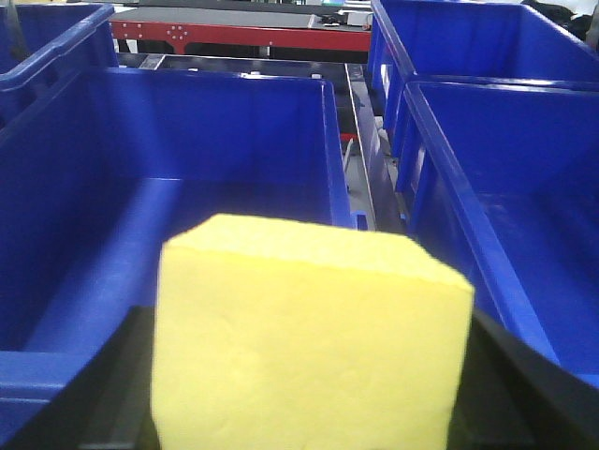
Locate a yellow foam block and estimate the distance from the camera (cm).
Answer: (310, 337), 7.7 cm
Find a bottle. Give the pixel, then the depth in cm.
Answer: Not found
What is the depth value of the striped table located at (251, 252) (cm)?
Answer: Not in this picture
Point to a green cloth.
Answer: Not visible
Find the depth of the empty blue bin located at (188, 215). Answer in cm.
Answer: 64.0 cm
